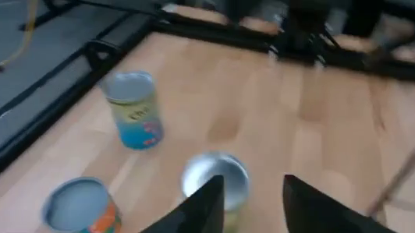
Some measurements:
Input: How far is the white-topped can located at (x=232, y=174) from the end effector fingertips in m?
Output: approx. 0.138m
